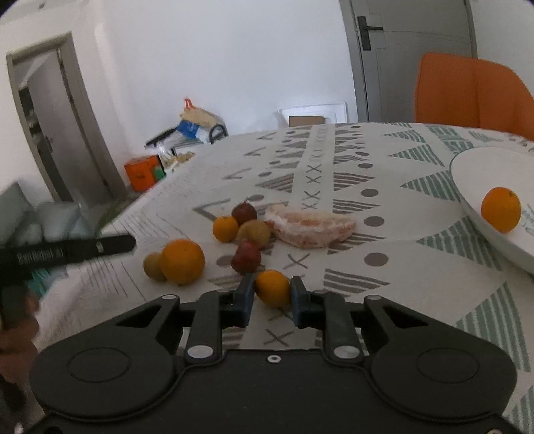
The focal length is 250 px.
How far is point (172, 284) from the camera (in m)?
0.20
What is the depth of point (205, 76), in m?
1.63
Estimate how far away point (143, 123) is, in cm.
204.9
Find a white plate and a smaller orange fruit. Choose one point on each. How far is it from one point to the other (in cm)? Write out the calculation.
White plate: pixel (479, 169), depth ≈ 20.0 cm
Smaller orange fruit: pixel (225, 229), depth ≈ 23.0 cm
Gap in the image plane ≈ 27.7 cm
Depth gap = 23.0 - 20.0 = 3.0 cm
Straight-line distance = √(gap in the image plane² + depth gap²) = √(27.7² + 3.0²) = 27.9 cm
